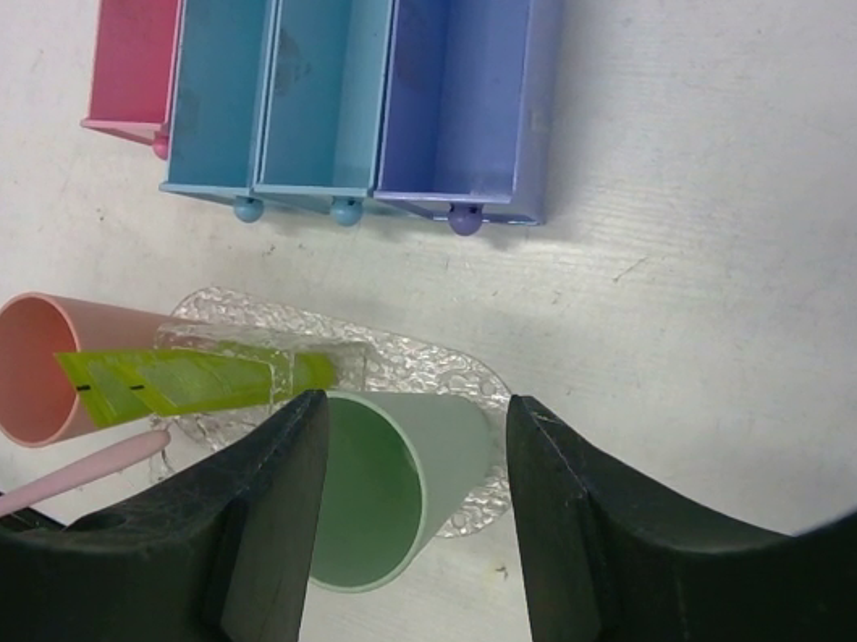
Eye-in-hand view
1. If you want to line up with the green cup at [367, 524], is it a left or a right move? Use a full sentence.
With the gripper as reference, the green cup at [367, 524] sits to the left.
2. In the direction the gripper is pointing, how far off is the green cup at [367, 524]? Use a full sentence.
In the gripper's forward direction, the gap from the tips to the green cup at [367, 524] measures 4.9 centimeters.
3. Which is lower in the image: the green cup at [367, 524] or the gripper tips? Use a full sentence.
The green cup at [367, 524] is lower in the image.
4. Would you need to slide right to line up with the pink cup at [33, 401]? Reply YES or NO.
NO
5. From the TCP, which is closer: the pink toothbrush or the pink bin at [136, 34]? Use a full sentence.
The fingertips lie closer to one of the pink toothbrush and the pink bin: the pink toothbrush.
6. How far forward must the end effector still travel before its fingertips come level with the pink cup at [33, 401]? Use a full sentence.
To be level with the pink cup at [33, 401], the gripper must still advance 13.5 centimeters.
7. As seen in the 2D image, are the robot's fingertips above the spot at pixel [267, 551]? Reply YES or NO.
YES.
